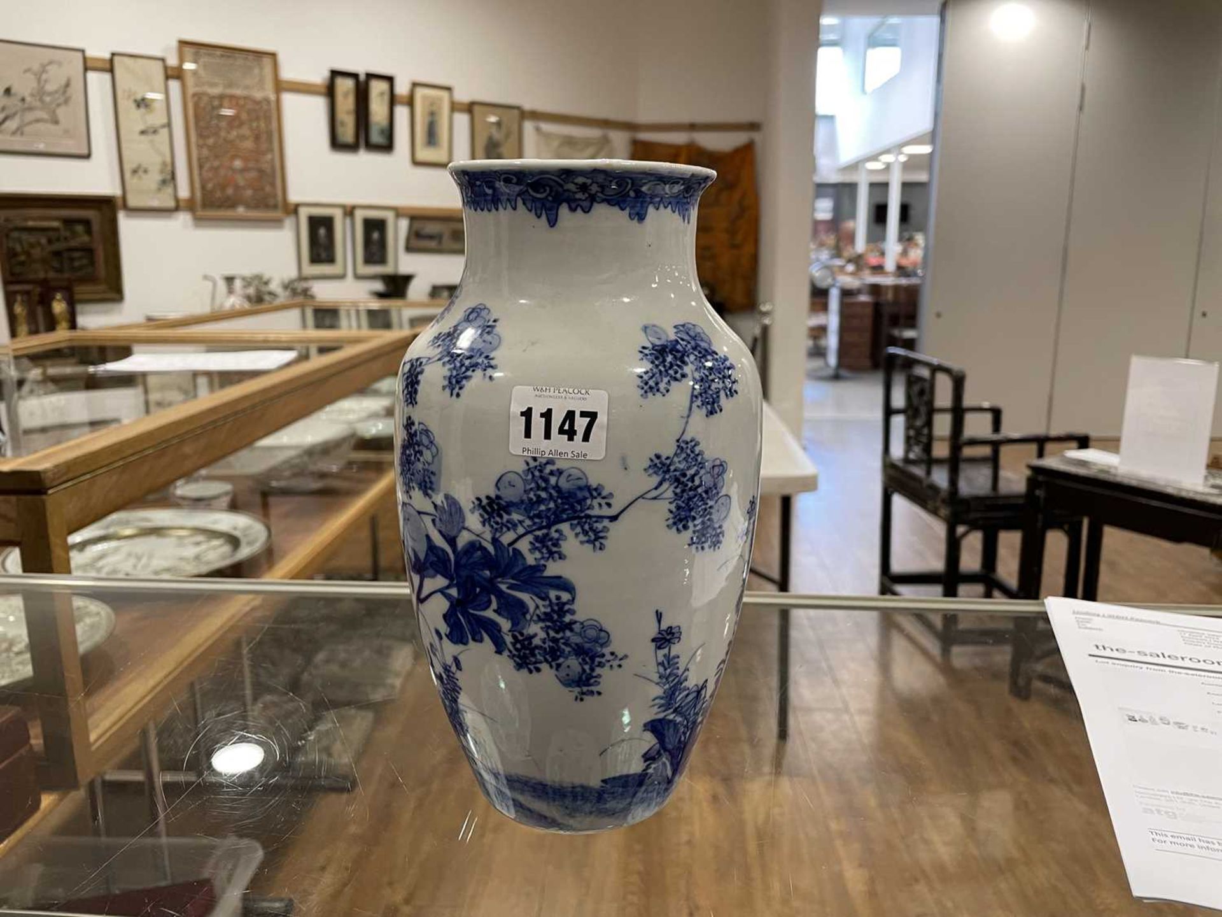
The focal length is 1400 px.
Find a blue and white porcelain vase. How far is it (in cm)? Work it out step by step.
Position in the image: (577, 488)
Edges: (577, 830), (582, 165)
Apparent size = √((582 - 577)² + (830 - 165)²) = 665 px
Real size ≈ 25.0 cm
Distance from the camera = focal length × real size / apparent size = 1400 × 25.0 / 665 = 52.6 cm
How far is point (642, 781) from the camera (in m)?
0.557
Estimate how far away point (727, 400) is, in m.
0.525
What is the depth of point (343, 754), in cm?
60.4
